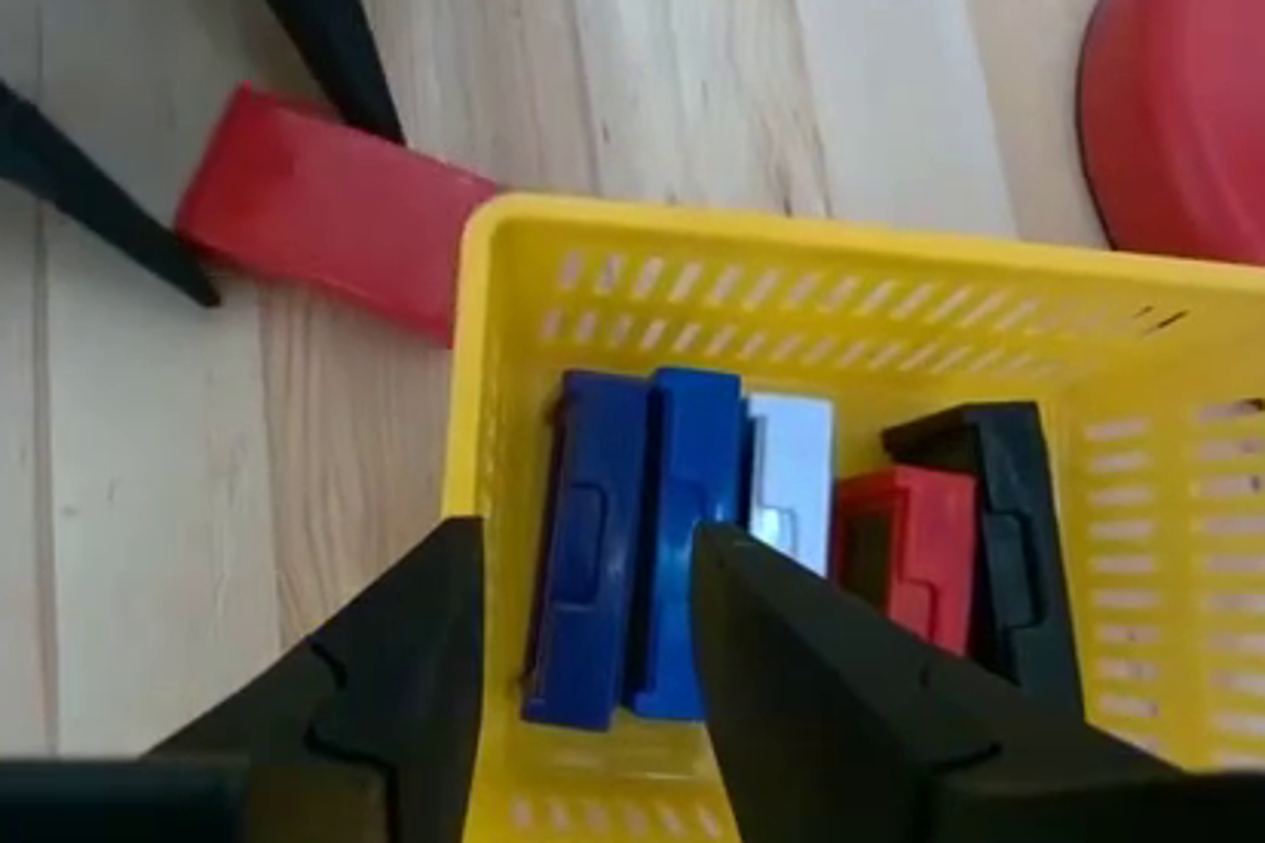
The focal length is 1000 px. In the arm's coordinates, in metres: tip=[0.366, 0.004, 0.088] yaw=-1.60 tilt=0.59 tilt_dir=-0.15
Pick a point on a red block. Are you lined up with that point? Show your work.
Red block: pixel (329, 213)
Going straight down, the gripper lands at: (528, 585)
Gap right in the picture ≈ -0.039 m
Gap up in the picture ≈ 0.074 m
Picture right, in the arm's axes = (cos(yaw), sin(yaw)) = (cos(-1.60), sin(-1.60)) = (-0.029, -1.000)
Picture up, in the arm's axes = (-sin(yaw), cos(yaw)) = (1.000, -0.029)
Move = gap right × picture right + gap up × picture up = -0.039 × (-0.029, -1.000) + 0.074 × (1.000, -0.029) = (0.075, 0.037) m
Target = tip + move = (0.366, 0.004) + (0.075, 0.037) = (0.441, 0.041) m
Length of the move = √(0.075² + 0.037²) = 0.084 m
Lined up (within 0.02 m)? 0.084 ≥ 0.02, so no
